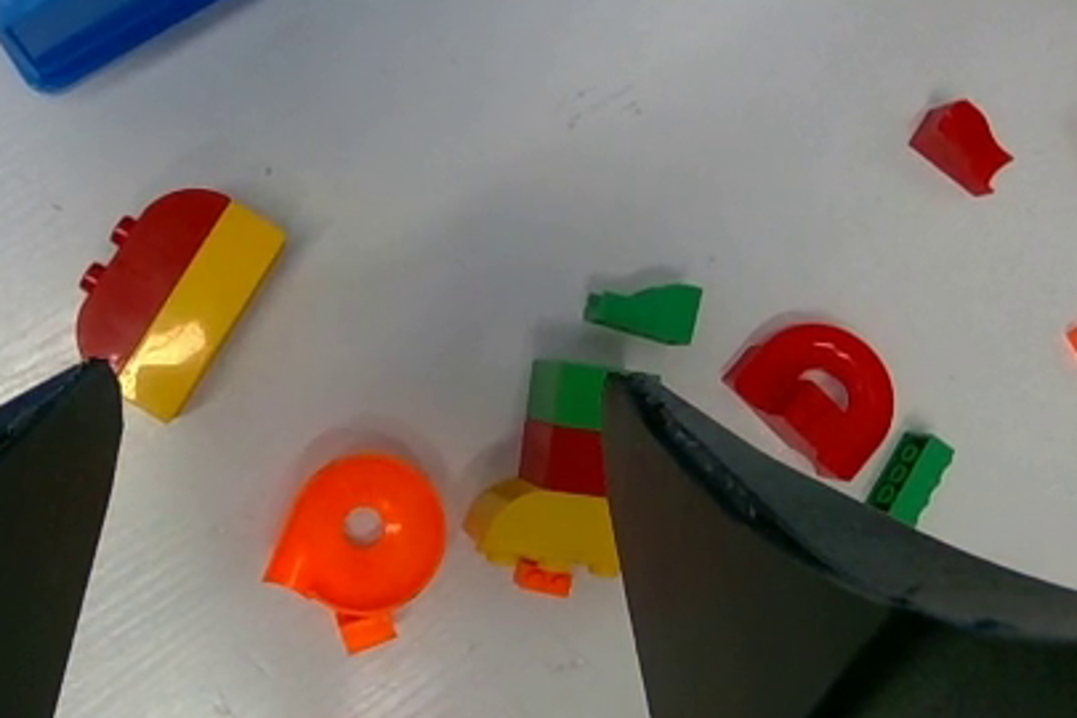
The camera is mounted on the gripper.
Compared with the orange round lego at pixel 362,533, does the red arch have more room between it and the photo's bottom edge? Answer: yes
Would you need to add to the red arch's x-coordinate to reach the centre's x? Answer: no
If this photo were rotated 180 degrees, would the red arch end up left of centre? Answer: yes
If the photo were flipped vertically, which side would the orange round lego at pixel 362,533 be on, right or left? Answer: left
